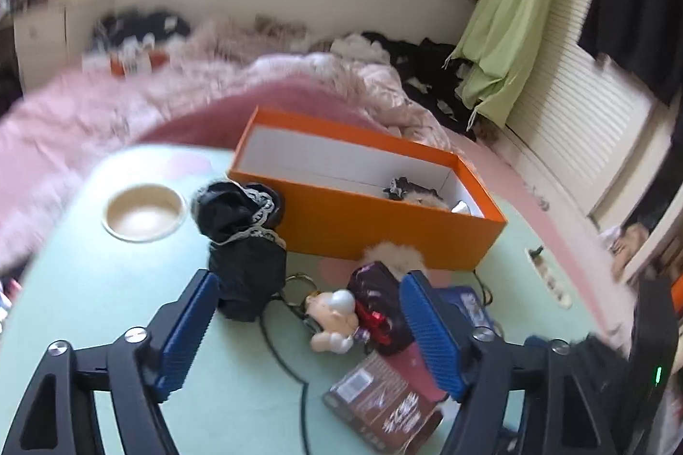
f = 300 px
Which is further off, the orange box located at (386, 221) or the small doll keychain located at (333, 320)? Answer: I think the orange box.
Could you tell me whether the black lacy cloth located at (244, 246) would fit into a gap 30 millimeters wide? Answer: no
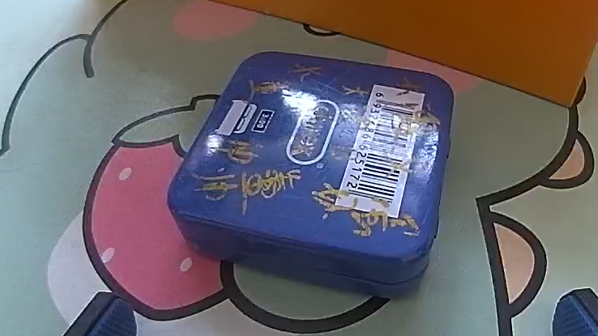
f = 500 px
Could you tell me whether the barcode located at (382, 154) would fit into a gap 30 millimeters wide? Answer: yes
